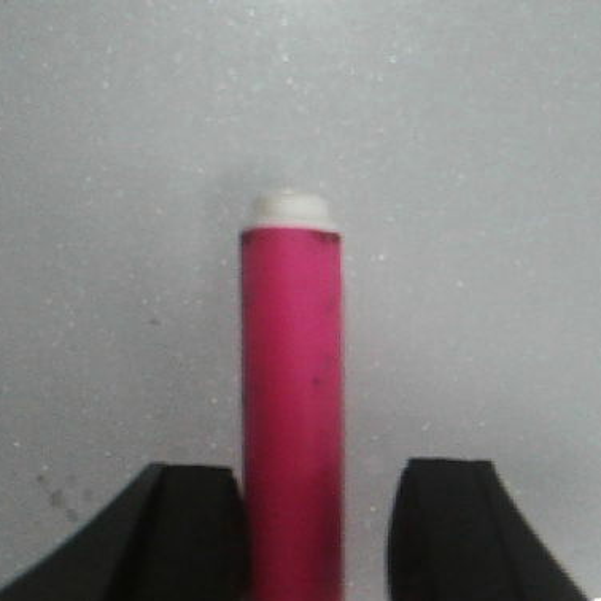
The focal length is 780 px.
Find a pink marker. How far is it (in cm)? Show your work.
Pixel: (293, 364)
Edge pixels: (245, 477), (342, 476)
Size in pixels = √((342 − 245)² + (477 − 476)²) = 97 px
Real size ≈ 1.4 cm
Depth = focal length × real size ÷ size in pixels = 780 × 1.4 ÷ 97 = 11.3 cm
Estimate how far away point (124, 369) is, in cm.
13.1
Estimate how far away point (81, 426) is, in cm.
13.2
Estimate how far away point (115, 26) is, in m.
0.129
